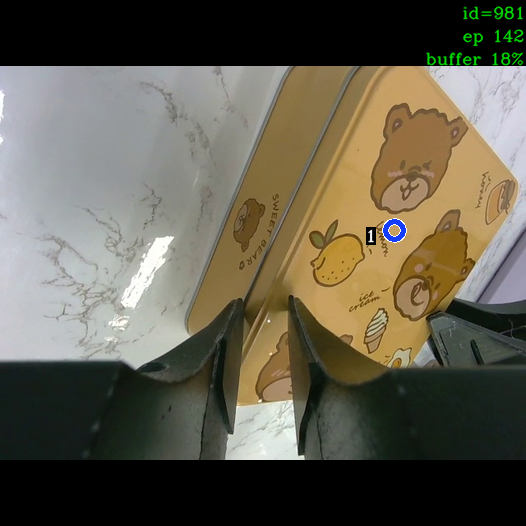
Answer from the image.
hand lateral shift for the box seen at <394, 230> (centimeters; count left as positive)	-6.8
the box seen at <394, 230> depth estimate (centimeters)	16.8
